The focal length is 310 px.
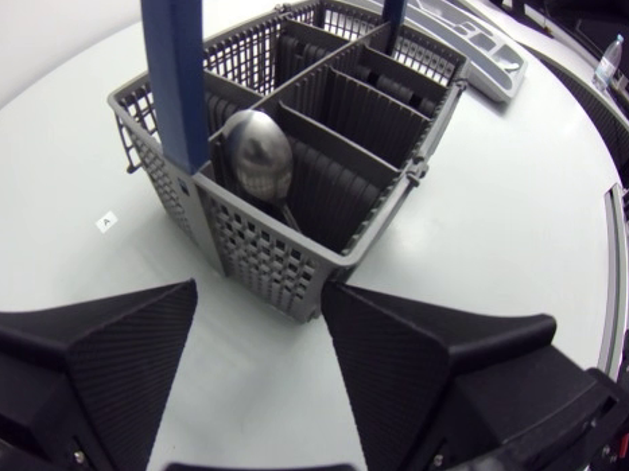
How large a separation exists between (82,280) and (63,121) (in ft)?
0.742

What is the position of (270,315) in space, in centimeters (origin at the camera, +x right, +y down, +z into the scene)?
(-2.9, 5.5, 20.3)

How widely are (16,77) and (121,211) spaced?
39.5 cm

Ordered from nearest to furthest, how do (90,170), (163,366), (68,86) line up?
(163,366) → (90,170) → (68,86)

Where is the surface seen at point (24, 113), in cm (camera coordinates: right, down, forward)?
(-40.3, -16.9, 25.9)

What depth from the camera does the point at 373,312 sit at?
3.05 inches

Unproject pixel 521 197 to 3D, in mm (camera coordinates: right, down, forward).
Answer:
(247, -38, 297)

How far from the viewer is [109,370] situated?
4.9 centimetres

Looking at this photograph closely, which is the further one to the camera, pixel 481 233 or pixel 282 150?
pixel 481 233

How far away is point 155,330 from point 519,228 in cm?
33.3

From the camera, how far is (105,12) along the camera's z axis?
33.7cm

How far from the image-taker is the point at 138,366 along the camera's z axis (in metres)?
0.062

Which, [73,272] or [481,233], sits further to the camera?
[481,233]

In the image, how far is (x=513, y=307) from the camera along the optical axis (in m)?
0.231

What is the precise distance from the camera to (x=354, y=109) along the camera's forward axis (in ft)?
0.586

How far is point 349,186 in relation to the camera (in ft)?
0.487

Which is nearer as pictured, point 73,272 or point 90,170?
point 73,272

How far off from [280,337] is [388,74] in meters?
0.196

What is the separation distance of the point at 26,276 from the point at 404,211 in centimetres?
33.9

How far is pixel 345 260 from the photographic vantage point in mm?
100

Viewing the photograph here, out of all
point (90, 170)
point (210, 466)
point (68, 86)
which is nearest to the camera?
point (210, 466)

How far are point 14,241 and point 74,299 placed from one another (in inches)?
4.21

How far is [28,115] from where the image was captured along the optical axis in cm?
25.9
